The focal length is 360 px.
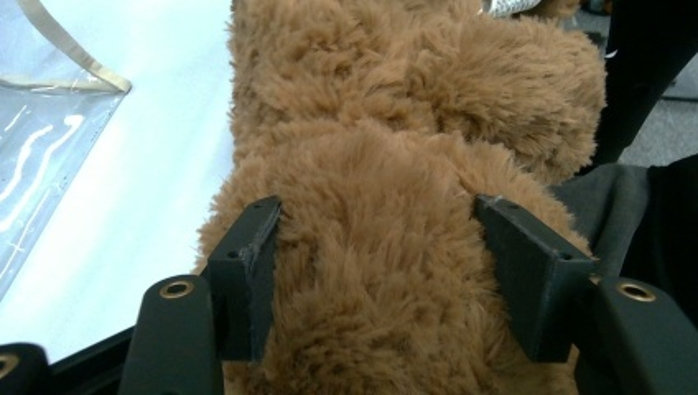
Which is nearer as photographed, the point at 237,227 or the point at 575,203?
the point at 237,227

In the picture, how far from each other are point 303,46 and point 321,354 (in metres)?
0.136

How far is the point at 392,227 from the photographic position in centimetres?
9.5

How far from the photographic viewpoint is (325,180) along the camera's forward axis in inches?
4.24

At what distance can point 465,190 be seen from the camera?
113mm

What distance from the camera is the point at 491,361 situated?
0.083 meters

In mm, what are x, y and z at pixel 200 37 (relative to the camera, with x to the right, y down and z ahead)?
(-130, -140, 308)

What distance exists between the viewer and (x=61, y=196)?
231mm

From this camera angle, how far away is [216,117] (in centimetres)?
26.0

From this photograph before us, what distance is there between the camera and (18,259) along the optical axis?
21.1 centimetres

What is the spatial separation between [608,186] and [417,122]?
277 millimetres

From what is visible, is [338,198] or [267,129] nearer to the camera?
[338,198]

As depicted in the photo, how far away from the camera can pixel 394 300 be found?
3.47 inches

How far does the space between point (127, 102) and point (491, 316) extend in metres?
0.294

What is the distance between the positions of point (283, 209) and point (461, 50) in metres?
0.114

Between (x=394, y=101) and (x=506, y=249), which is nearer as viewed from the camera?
(x=506, y=249)

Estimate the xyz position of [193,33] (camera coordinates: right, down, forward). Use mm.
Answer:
(-136, -143, 310)

